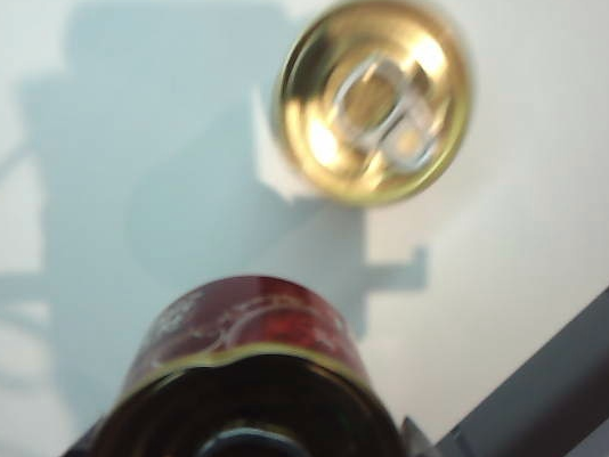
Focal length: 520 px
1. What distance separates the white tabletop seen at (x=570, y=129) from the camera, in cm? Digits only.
21.9
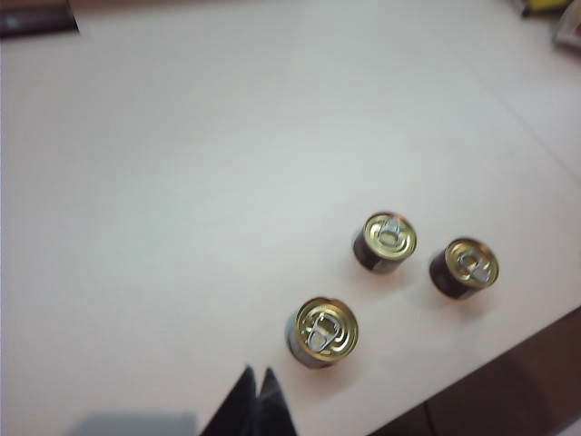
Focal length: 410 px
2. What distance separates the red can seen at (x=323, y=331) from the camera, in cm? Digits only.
33.9
